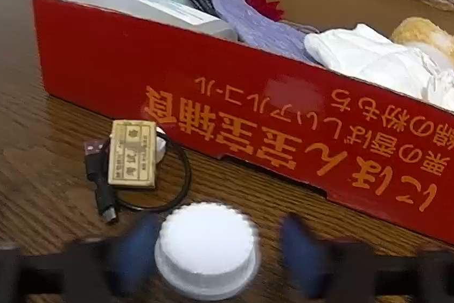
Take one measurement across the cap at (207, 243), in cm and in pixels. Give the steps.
Real size ≈ 3.7 cm
Opposite edges: (207, 202), (207, 301)
Size in the image = 301 − 202 = 99 px
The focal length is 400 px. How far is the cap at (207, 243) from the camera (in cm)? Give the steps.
Distance = focal length × real size / size in the image = 400 × 3.7 / 99 = 14.9 cm
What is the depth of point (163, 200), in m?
0.186
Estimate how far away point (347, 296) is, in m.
0.070
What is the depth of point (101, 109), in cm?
23.3
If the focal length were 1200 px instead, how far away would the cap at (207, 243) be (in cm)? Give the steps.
Distance = focal length × real size / size in the image = 1200 × 3.7 / 99 = 44.8 cm
